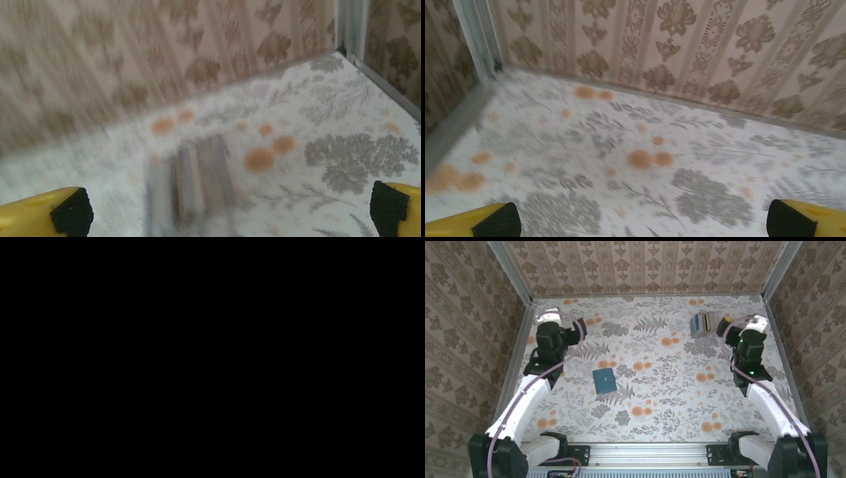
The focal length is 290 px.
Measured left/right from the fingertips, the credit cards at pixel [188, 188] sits 50 millimetres to the left.
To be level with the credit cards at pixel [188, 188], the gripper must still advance 209 millimetres.
